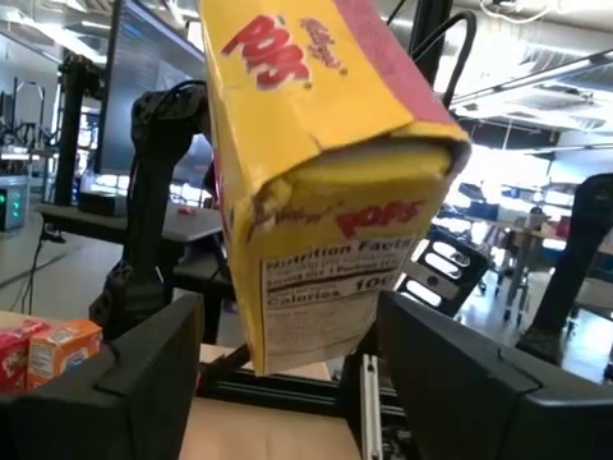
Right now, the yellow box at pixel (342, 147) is 43 mm from the gripper tips.
